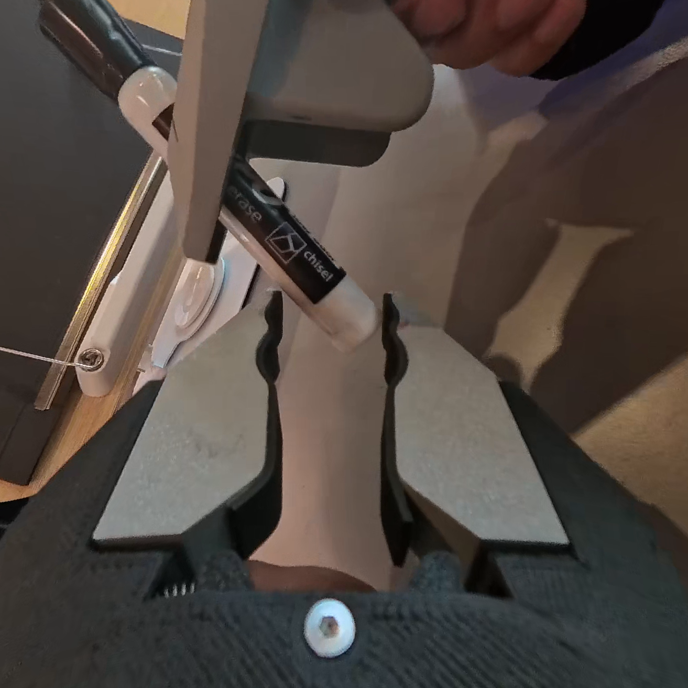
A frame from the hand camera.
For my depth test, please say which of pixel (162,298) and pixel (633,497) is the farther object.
pixel (162,298)

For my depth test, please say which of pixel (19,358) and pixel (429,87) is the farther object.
pixel (19,358)

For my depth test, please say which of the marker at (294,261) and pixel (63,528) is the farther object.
the marker at (294,261)

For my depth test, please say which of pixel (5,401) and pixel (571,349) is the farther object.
pixel (5,401)

